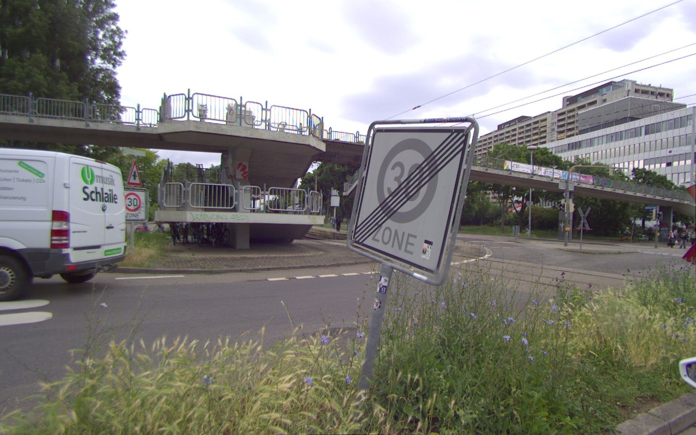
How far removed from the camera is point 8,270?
557 cm

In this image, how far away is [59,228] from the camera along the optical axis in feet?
18.4

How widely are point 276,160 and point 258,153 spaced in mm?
920

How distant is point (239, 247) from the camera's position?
14.1 meters

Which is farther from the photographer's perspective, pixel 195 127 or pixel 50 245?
pixel 195 127

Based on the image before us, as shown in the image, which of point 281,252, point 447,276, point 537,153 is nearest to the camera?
point 447,276

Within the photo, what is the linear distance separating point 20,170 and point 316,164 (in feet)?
172

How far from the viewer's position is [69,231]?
5.74 m

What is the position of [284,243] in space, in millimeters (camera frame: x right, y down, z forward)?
(-3107, 1032, 16833)

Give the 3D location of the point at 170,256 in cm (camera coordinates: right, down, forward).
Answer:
(-558, 106, 1104)

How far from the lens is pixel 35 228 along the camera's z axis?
219 inches

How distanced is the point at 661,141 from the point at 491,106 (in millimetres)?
104088

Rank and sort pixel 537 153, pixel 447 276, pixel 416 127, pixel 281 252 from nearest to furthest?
pixel 416 127
pixel 447 276
pixel 281 252
pixel 537 153

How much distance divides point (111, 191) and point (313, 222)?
313 inches

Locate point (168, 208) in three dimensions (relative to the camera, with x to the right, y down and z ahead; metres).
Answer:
(-6.02, -0.36, 11.79)

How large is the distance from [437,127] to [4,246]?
685 cm

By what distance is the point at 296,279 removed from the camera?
336 inches

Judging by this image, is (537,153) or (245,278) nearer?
(245,278)

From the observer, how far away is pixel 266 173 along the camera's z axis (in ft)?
57.4

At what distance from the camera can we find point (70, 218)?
571 cm

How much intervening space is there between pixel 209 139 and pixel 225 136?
1117mm

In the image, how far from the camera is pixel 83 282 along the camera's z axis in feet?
23.3
